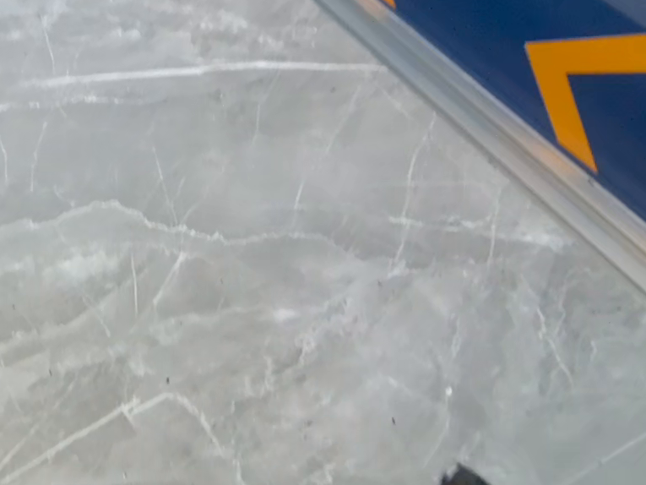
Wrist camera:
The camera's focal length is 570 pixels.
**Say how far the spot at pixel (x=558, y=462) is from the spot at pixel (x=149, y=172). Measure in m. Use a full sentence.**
The distance separating the spot at pixel (x=558, y=462) and the spot at pixel (x=149, y=172) is roughly 0.223 metres.

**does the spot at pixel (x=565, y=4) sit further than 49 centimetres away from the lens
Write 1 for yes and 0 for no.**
0

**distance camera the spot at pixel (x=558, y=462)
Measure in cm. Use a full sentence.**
The distance from the camera to the spot at pixel (x=558, y=462) is 27.1 centimetres.

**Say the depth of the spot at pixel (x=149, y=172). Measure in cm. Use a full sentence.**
Measured from the camera, the spot at pixel (x=149, y=172) is 30.9 centimetres away.

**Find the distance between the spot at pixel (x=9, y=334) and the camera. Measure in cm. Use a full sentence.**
The distance from the camera to the spot at pixel (x=9, y=334) is 26.4 centimetres.

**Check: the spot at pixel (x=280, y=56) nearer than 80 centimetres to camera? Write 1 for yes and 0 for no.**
1

